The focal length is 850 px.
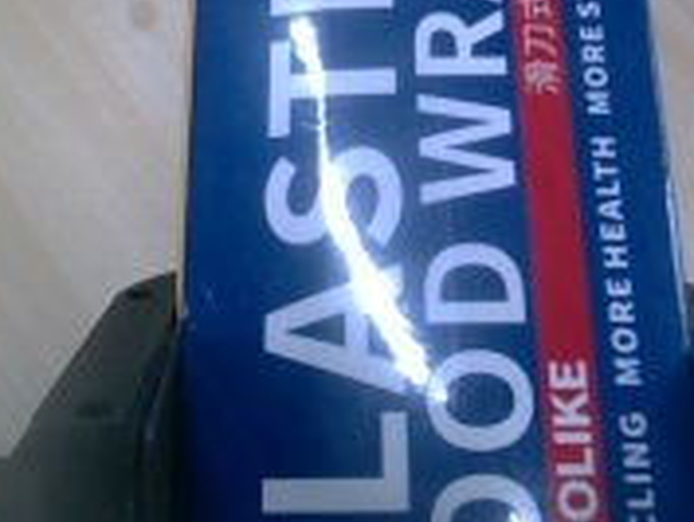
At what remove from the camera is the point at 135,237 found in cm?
16.0

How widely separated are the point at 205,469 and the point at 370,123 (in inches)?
1.31

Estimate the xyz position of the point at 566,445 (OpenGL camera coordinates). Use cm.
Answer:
(1.8, -1.5, -6.9)

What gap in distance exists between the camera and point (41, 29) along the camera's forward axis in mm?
172

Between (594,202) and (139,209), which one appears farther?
(139,209)

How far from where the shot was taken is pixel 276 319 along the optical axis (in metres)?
0.073

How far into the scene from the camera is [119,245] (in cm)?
16.0

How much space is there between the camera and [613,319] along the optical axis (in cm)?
7.2

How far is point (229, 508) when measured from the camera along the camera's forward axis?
0.069 metres

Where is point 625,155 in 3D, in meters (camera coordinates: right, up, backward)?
(0.025, 0.009, -0.076)

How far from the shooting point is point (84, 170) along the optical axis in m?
0.165

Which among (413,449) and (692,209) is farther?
(692,209)

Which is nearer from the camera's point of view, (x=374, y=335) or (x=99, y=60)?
(x=374, y=335)

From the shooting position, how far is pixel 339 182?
7.6cm

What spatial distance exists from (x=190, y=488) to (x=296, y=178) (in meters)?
0.028

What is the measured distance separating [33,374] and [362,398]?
0.105 metres

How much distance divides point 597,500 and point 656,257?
2.1cm

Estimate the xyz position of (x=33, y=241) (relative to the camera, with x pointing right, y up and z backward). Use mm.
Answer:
(-60, 4, -162)

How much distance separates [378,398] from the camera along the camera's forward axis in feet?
0.231

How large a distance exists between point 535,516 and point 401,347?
0.056 ft
